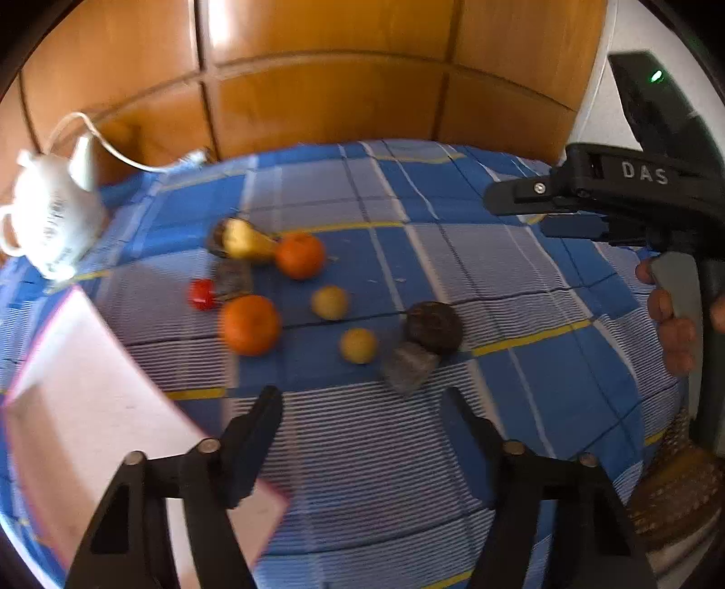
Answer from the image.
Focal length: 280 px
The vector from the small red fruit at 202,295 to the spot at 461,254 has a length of 23.6 centimeters.
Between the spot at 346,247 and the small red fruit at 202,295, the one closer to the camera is the small red fruit at 202,295.
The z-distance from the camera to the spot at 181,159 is 34.2 centimeters.
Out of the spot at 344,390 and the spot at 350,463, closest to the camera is the spot at 350,463.
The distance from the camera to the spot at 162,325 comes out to 19.1 centimeters.
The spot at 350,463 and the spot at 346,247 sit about 18.4 centimeters from each other.
